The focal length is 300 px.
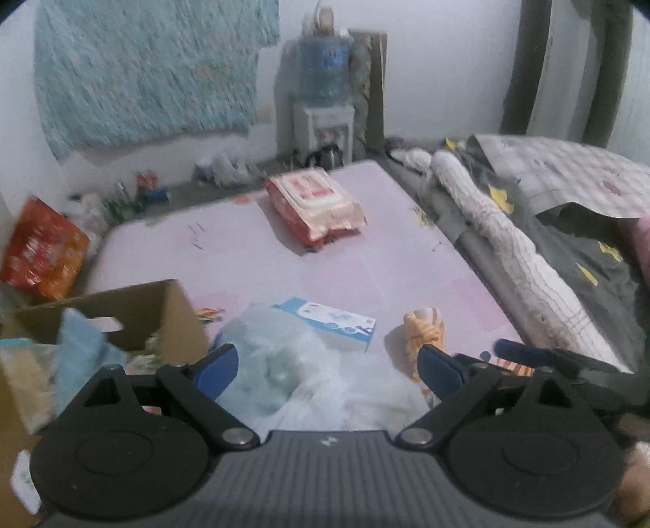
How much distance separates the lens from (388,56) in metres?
1.302

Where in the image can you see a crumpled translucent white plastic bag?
[284, 366]

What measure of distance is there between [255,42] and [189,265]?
131.4cm

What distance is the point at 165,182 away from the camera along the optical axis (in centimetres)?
145.1

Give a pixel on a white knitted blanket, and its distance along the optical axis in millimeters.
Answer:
(500, 228), 405 millimeters

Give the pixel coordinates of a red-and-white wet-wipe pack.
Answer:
(315,205)

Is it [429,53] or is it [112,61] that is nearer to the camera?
[112,61]

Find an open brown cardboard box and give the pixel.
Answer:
(163, 317)

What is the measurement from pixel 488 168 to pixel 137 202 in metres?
1.568

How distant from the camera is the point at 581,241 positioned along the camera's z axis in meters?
0.423

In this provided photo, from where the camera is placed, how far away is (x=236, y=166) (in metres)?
1.444

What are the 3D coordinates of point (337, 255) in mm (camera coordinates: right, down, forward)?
(13, -33, 448)

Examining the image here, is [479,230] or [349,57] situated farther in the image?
[349,57]

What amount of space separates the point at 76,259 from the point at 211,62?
110.3 cm

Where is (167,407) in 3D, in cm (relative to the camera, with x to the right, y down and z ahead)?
(-5.0, 4.0, 7.9)

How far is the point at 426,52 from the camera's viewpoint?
133.2 cm

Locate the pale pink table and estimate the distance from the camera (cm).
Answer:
(252, 252), 45.8 cm

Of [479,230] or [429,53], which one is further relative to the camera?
[429,53]

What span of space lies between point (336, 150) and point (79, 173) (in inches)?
54.26

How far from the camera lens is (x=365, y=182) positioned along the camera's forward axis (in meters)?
0.581

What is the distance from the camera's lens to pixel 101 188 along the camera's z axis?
4.199 ft

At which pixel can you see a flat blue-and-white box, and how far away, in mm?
(331, 327), 304 mm

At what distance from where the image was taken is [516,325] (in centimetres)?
35.7
